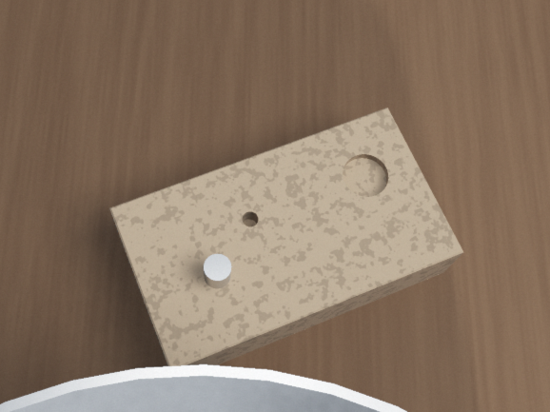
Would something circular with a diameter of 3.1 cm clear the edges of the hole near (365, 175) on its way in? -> No
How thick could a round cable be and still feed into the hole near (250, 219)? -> 0.5 cm
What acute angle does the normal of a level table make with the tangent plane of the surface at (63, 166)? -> 90 degrees
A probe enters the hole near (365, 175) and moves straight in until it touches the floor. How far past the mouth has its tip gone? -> 0.3 cm
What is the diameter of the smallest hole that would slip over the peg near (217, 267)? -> 0.8 cm
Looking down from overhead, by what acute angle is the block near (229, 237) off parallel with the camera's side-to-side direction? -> 23 degrees
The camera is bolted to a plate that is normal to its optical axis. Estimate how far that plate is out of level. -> 21 degrees
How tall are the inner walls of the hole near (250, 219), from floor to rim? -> 0.7 cm
